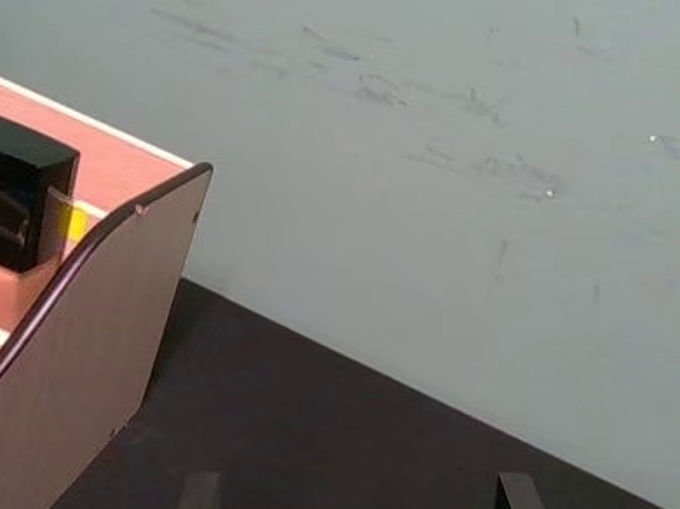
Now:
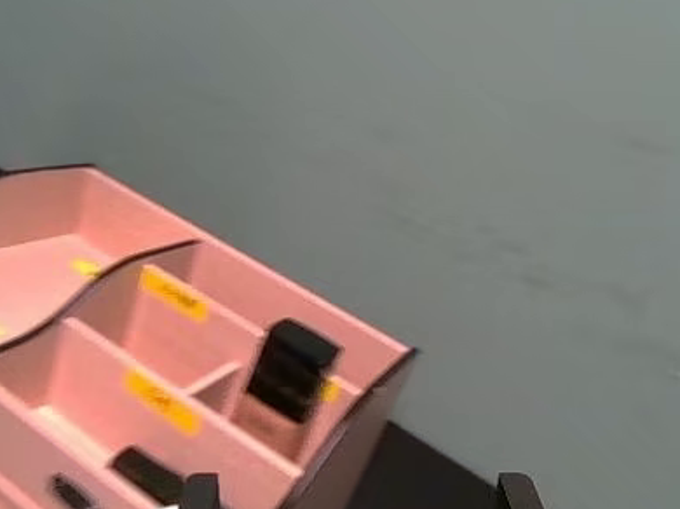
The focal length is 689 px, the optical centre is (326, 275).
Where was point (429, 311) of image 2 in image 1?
[243, 149]
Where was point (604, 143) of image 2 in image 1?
out of view
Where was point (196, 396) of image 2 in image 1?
out of view
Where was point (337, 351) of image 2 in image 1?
[72, 159]
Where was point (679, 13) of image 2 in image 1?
out of view
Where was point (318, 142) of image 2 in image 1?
out of view
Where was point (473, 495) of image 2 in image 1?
[312, 368]
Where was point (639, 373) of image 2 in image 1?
[496, 200]
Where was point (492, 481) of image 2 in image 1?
[336, 352]
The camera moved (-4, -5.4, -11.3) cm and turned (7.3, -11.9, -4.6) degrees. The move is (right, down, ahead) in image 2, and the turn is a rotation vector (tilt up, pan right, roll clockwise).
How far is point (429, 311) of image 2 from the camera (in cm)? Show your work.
Same point in image 1: (243, 149)
Lens distortion: small
Without the rotation = (243, 149) rotated by (-7.3, 11.9, 4.6) degrees = (394, 238)
Shift in y = 238 − 311 = -73 px
Pixels from centre = 238 − 275 = -37 px
Depth = (focal length × move down − pixels from centre × move ahead) / shift = (689 × (-5.4) − (-37) × (-11.3)) / (-73) = (-3720.6 − 418.1) / (-73) = -4138.7 / (-73) = 56.7 cm
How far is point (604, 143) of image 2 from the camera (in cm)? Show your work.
Same point in image 1: out of view, so can't triangulate
Depth ≈ 48.3 cm
